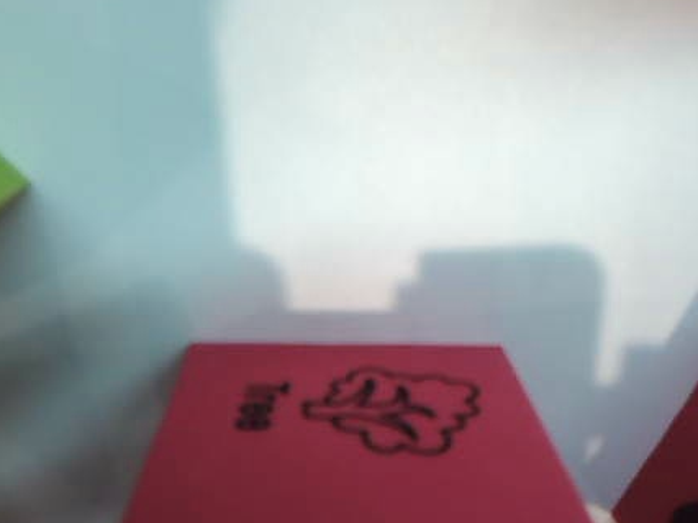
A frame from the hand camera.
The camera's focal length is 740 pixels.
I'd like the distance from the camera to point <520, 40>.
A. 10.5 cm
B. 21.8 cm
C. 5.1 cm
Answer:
A
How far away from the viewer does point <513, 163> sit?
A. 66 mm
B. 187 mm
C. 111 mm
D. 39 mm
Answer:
C
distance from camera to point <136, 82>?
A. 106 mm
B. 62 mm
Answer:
A
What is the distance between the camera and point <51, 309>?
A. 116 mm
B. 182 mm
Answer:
A
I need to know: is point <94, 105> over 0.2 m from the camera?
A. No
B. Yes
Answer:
A
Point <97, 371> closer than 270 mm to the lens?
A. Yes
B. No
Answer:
A
